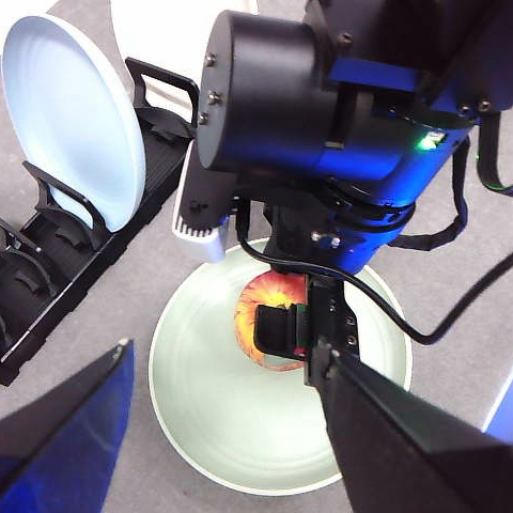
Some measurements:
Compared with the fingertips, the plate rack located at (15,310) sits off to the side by 21cm left.
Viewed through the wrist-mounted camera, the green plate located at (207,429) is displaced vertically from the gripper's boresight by 18cm down.
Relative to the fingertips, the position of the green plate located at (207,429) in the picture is lower.
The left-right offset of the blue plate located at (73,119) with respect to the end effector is 15cm left.
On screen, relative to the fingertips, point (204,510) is lower.
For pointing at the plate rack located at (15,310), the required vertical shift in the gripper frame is down.
